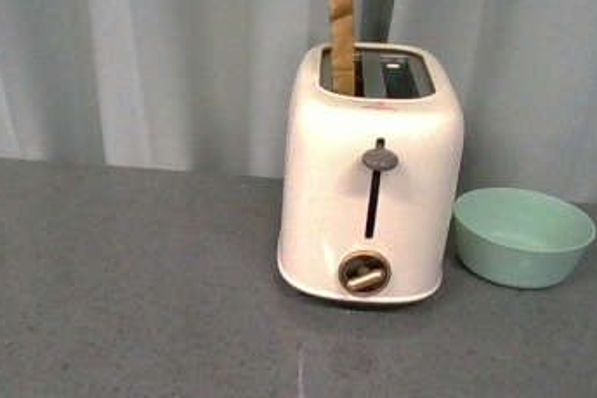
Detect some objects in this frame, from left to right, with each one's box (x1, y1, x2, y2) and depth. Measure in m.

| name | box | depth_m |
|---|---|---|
| white toaster | [278, 43, 463, 304] | 0.489 |
| green bowl | [453, 188, 595, 289] | 0.665 |

